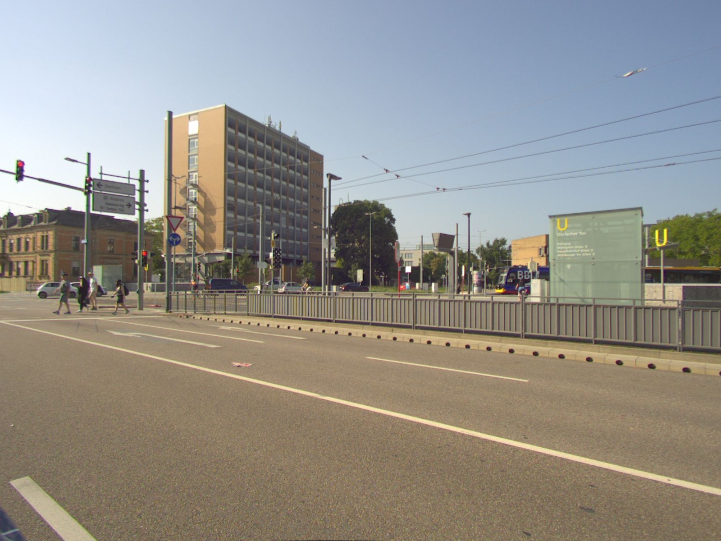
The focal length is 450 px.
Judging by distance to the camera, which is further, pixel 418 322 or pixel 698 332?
pixel 418 322

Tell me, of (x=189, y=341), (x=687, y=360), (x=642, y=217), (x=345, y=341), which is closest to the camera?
(x=687, y=360)

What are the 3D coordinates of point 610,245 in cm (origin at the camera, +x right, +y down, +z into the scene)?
(1033, -101, 1937)

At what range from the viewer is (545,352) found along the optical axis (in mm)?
9657

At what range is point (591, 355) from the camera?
30.5 feet

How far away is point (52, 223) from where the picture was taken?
7349cm

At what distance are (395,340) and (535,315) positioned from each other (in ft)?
11.4

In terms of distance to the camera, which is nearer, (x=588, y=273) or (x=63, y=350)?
(x=63, y=350)

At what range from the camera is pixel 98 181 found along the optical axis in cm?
2052

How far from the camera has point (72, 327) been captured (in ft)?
43.7

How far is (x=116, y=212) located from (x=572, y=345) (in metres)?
20.3

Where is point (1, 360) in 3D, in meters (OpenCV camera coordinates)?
(-6.43, 1.57, 7.63)

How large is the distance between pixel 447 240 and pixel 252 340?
1352cm

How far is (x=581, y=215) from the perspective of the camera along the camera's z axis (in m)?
19.9

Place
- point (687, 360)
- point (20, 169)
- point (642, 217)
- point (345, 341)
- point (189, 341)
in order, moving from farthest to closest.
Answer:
point (642, 217), point (20, 169), point (345, 341), point (189, 341), point (687, 360)

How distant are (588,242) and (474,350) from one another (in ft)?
39.4

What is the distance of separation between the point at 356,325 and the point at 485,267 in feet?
111

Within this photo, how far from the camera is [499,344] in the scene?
34.2 ft

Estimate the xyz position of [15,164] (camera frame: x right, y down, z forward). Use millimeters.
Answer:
(-14222, -4256, 17614)

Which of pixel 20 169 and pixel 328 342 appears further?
pixel 20 169

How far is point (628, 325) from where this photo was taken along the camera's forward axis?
9.28 m

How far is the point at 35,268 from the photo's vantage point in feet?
244

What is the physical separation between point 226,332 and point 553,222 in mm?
15006
